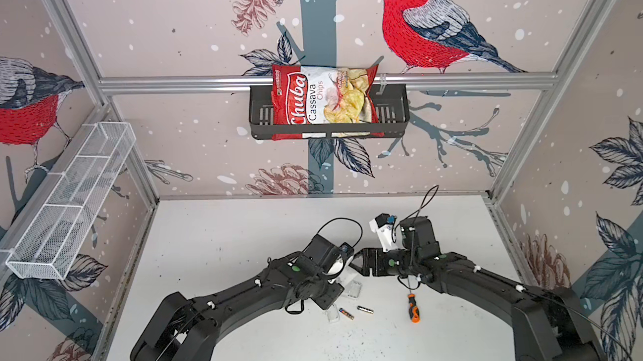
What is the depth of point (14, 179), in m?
0.709
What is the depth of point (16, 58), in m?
0.714
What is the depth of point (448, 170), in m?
1.210
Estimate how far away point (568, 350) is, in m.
0.484
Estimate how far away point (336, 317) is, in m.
0.943
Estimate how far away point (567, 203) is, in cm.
93.0
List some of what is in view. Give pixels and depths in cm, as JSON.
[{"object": "white wire mesh shelf", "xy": [49, 245], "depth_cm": 71.8}, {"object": "red cassava chips bag", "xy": [302, 94], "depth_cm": 88.5}]
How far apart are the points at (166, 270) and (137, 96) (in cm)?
50.0
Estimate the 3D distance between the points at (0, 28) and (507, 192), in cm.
139.4
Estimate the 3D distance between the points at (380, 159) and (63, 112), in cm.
88.3
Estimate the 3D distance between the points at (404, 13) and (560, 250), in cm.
74.3
